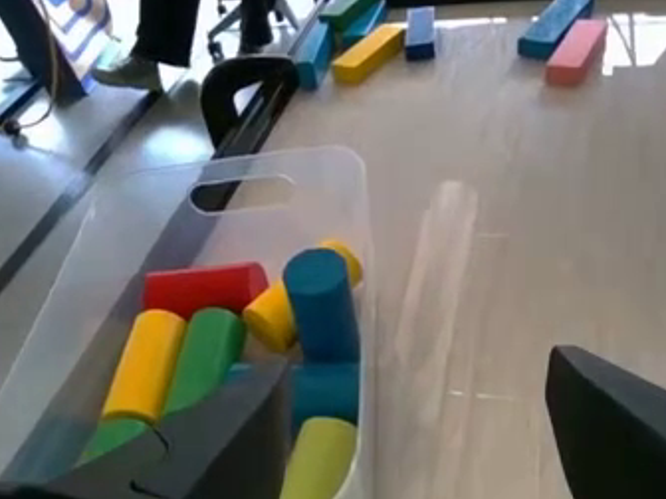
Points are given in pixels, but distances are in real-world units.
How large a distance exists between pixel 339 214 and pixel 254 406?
1.080 feet

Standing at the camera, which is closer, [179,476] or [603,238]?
[179,476]

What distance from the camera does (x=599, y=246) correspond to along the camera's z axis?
1.144ft

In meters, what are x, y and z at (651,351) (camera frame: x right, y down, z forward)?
(0.149, 0.048, 0.295)

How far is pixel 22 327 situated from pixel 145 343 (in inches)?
63.43

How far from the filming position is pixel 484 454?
0.274 meters

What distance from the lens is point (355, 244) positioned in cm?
38.2

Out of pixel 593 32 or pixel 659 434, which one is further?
pixel 593 32

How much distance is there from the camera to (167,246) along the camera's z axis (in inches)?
15.16

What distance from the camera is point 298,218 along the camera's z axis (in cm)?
41.3

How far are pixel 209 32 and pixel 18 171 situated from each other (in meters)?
0.929

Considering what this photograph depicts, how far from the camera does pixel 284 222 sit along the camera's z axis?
414 mm

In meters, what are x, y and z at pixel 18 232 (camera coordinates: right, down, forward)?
(-1.007, -0.053, 2.064)

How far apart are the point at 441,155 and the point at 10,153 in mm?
2419

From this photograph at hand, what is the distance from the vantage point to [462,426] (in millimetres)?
286

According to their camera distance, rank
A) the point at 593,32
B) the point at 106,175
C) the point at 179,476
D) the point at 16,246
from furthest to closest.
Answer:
the point at 106,175
the point at 16,246
the point at 593,32
the point at 179,476

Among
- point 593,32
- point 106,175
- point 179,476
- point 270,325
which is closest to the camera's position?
point 179,476

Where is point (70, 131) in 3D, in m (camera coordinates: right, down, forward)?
(-1.014, -0.454, 2.499)

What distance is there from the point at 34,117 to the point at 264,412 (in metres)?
2.881

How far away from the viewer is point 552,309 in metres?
0.324

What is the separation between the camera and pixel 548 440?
27.3 cm

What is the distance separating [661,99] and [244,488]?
17.69 inches

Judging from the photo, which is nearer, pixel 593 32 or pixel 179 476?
pixel 179 476
